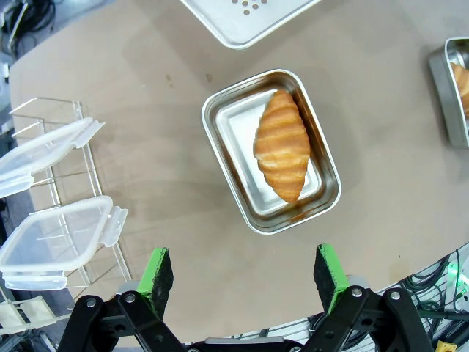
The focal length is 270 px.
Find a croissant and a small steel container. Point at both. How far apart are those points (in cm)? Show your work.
Croissant: pixel (282, 142), depth ≈ 31.7 cm
Small steel container: pixel (451, 111), depth ≈ 30.4 cm
Offset across the image ≈ 28.4 cm
Depth offset = 31.7 − 30.4 = 1.3 cm
Straight-line distance = √(offset across the image² + depth offset²) = √(28.4² + 1.3²) = 28.4 cm
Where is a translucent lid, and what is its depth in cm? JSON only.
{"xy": [42, 248], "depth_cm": 26.8}
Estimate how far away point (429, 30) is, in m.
0.33
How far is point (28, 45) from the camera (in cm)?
121.0
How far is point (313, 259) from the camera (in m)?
0.38
